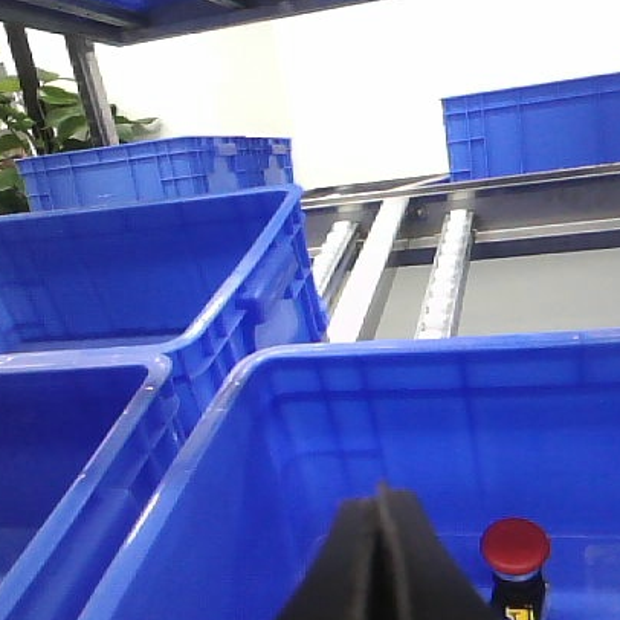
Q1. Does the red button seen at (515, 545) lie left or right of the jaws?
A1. right

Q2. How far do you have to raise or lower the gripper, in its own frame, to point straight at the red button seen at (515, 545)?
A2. down 18.5 centimetres

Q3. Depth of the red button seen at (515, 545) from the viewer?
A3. 42.7 centimetres

